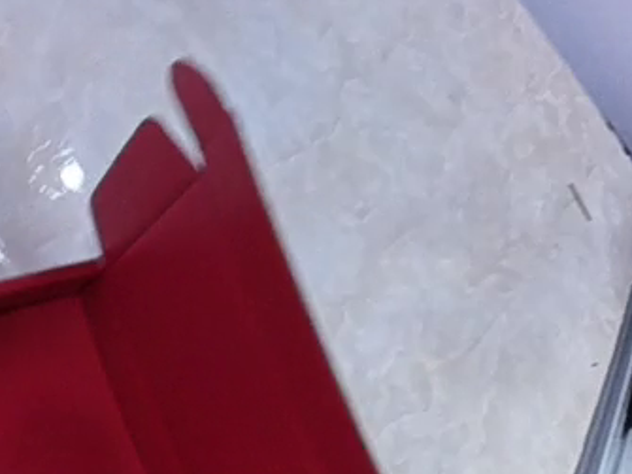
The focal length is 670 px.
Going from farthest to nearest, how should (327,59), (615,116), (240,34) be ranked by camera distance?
(615,116) > (327,59) > (240,34)

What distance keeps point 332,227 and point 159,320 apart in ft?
0.462

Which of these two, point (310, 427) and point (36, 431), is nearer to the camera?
point (310, 427)

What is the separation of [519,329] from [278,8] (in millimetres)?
220

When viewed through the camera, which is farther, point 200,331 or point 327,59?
point 327,59

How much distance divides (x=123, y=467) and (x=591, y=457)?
0.927 feet

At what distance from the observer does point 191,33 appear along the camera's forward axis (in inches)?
11.54

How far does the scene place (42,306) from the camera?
8.46 inches

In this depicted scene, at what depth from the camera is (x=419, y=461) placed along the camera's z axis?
0.289 metres

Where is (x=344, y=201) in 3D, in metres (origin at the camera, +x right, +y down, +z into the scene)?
(0.013, -0.017, 0.316)

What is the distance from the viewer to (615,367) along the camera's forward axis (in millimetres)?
421

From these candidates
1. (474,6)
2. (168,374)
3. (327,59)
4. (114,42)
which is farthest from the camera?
(474,6)

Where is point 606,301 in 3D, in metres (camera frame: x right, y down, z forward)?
(0.200, 0.046, 0.431)

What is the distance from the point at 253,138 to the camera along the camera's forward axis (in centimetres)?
29.5

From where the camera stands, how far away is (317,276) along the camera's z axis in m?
0.292

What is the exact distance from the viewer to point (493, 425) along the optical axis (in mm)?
324

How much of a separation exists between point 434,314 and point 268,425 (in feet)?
0.630

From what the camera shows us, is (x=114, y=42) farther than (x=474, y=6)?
No

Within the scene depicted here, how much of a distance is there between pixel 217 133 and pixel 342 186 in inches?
7.37

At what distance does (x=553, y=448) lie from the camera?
1.138ft

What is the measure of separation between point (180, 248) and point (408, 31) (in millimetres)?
282

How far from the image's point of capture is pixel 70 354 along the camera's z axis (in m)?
0.216

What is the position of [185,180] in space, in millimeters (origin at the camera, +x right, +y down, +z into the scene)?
(-30, -13, 151)
